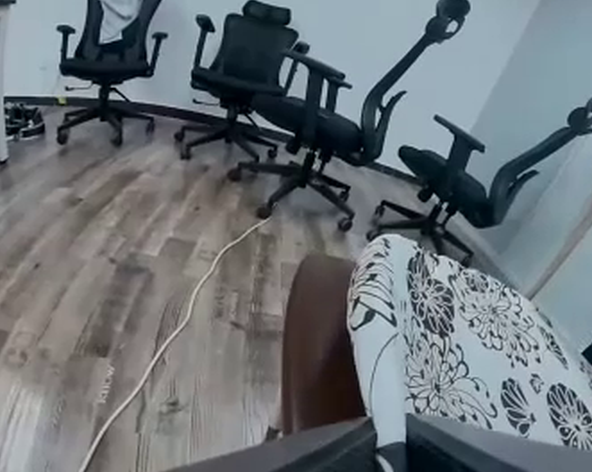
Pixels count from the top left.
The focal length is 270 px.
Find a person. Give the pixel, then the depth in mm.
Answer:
can't see any person
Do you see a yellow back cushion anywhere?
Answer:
no
Checking: how far is point (353, 106) from my camera right now, in mm?
Answer:
2134
Report the depth value at point (428, 177). Give it in mm.
Answer:
1100
Do you have the round flowered cushion in sight?
Answer:
yes
Where in the image can you see a brown chair seat?
Answer:
(315, 347)
